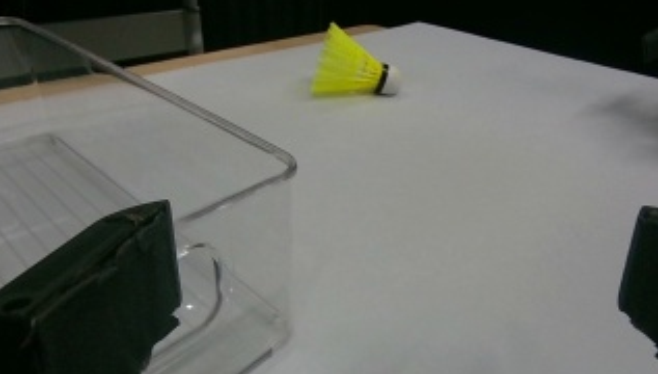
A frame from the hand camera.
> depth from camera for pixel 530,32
0.672 m.
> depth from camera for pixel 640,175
0.315 m.
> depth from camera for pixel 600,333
0.190 m.
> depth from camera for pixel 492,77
0.490 m.
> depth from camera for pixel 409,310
0.197 m.
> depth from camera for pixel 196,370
0.148 m.
